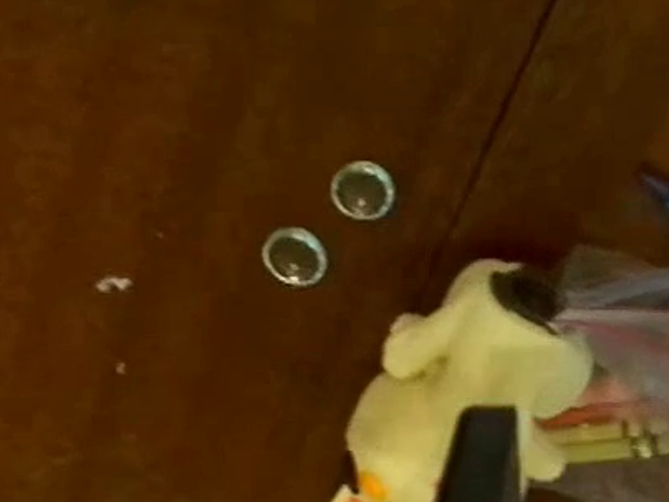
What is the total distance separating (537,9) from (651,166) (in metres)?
0.059

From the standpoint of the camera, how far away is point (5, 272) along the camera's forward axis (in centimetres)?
42.1

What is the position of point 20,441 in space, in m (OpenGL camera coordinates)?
(-0.104, -0.066, -0.453)

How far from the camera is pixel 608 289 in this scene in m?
0.329

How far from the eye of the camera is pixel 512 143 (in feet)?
1.197

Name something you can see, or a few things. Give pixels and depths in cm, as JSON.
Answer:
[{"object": "pale yellow plush toy", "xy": [457, 378], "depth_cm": 35.6}]

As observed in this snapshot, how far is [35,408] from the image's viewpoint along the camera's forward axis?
17.51 inches

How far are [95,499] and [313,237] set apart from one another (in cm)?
13.8

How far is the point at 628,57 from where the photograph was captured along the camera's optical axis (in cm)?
34.5

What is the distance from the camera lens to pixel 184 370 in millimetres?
426

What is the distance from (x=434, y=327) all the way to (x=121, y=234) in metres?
0.108

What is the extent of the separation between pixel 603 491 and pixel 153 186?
0.175 m

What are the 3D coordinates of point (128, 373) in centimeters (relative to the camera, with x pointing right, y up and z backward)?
(-6.6, -4.1, -43.1)

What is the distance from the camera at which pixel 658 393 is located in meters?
0.332

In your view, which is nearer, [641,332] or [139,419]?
[641,332]

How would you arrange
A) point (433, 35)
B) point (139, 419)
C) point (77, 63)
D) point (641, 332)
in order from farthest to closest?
point (139, 419) → point (77, 63) → point (433, 35) → point (641, 332)

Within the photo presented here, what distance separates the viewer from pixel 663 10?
337 mm

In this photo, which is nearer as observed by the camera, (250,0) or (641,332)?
(641,332)
